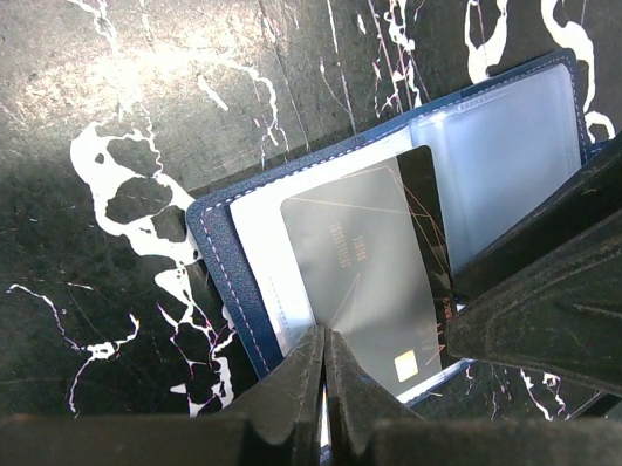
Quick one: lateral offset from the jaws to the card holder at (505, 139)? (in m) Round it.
Right by 0.07 meters
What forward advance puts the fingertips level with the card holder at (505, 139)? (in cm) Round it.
7 centimeters
